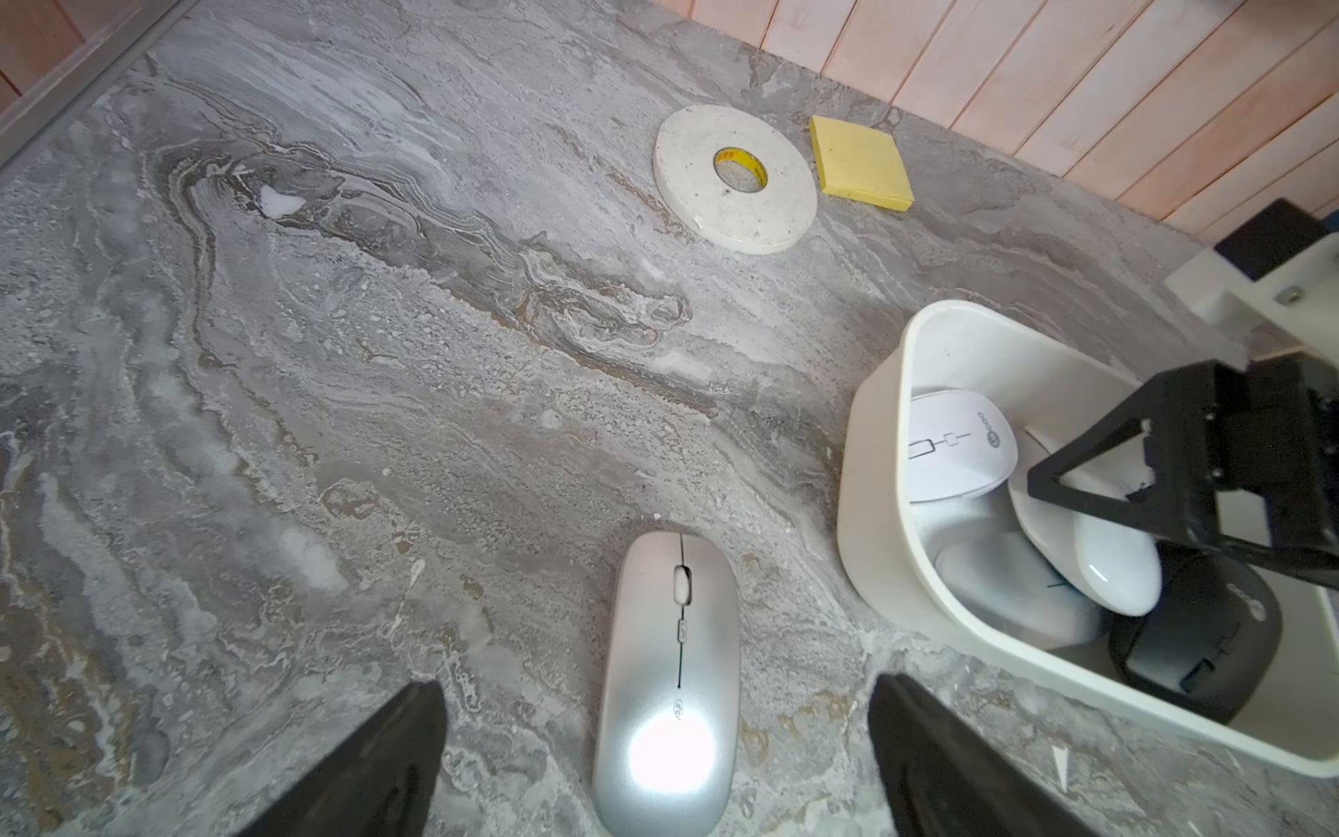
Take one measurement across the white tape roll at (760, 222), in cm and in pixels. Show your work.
Physical size: about 12.2 cm
Opposite edges: (659, 130), (807, 228)
Size in the image = sqrt((807 - 659)^2 + (228 - 130)^2) = 178 px
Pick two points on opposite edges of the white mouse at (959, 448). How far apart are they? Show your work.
Physical size: about 5.9 cm
Opposite edges: (953, 390), (964, 497)
Size in the image = sqrt((964 - 953)^2 + (497 - 390)^2) = 108 px
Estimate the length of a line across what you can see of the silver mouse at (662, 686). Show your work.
Physical size: about 5.3 cm
Opposite edges: (605, 680), (738, 696)
Size in the image = sqrt((738 - 605)^2 + (696 - 680)^2) = 134 px
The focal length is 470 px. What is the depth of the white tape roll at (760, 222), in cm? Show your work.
Depth = focal length * physical size / size in the image = 470 * 12.2 / 178 = 32.2 cm
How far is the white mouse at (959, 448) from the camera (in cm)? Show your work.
Depth = focal length * physical size / size in the image = 470 * 5.9 / 108 = 25.7 cm
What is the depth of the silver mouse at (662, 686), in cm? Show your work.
Depth = focal length * physical size / size in the image = 470 * 5.3 / 134 = 18.6 cm
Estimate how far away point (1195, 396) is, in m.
0.178
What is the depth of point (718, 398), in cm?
26.7
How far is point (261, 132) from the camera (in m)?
0.259
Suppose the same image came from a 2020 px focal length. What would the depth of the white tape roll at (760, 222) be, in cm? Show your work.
Depth = focal length * physical size / size in the image = 2020 * 12.2 / 178 = 138.4 cm
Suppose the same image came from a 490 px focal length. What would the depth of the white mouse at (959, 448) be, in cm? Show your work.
Depth = focal length * physical size / size in the image = 490 * 5.9 / 108 = 26.8 cm
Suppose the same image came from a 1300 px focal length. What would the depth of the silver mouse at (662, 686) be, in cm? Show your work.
Depth = focal length * physical size / size in the image = 1300 * 5.3 / 134 = 51.4 cm
